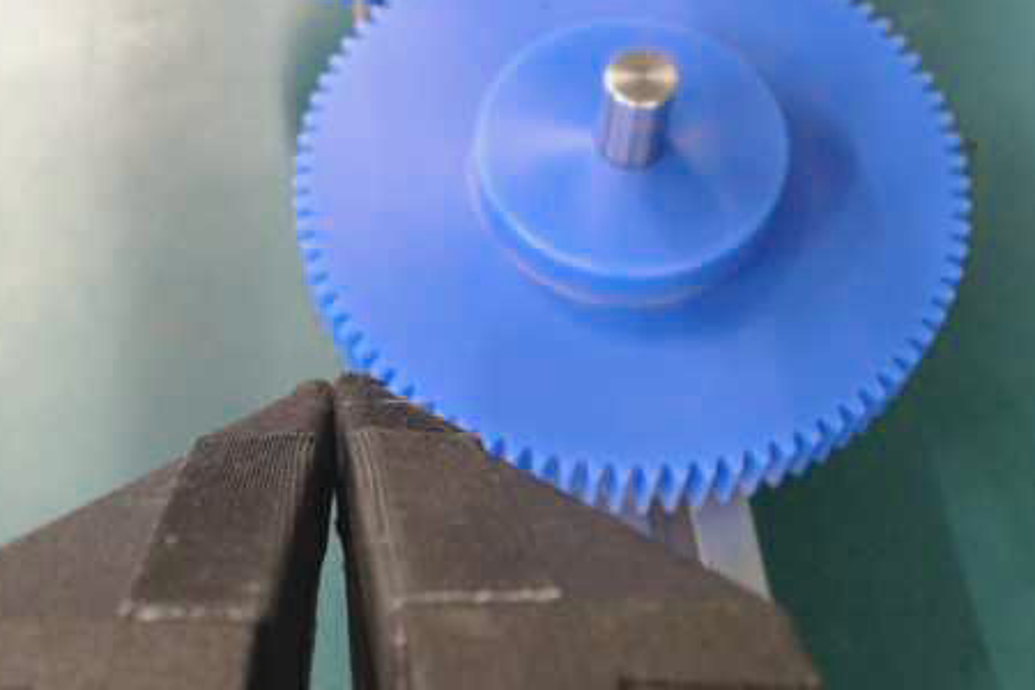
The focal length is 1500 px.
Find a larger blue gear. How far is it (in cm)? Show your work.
Position in the image: (700, 394)
Edges: (359, 30), (912, 369)
Span in pixels = √((912 - 359)² + (369 - 30)²) = 649 px
Real span ≈ 11.5 cm
Distance from the camera = focal length · real span / span in pixels = 1500 · 11.5 / 649 = 26.6 cm
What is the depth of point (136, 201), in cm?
33.0
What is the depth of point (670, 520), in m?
0.27
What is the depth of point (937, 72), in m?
0.33
